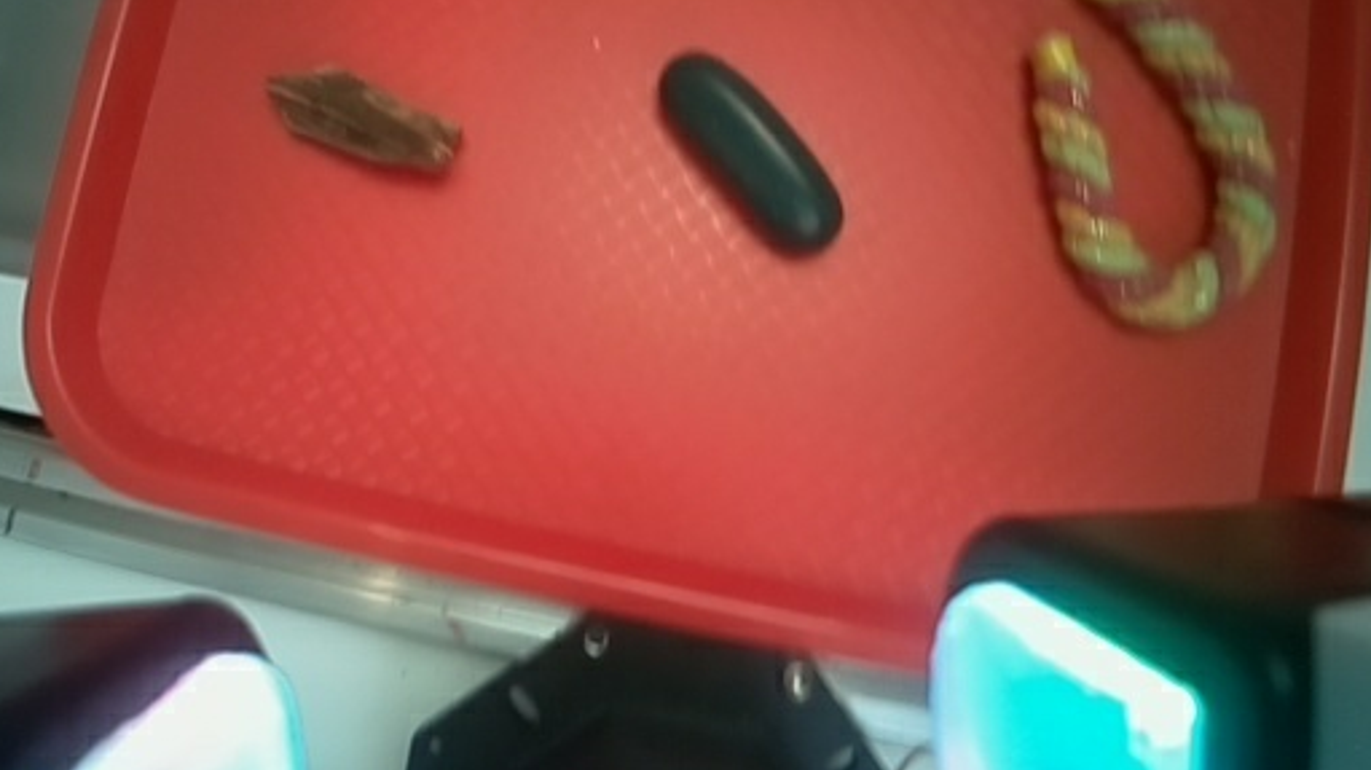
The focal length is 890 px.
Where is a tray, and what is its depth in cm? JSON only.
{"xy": [535, 368], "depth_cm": 27.7}
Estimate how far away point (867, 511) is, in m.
0.27
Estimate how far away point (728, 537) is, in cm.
27.2
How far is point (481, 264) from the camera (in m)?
0.28
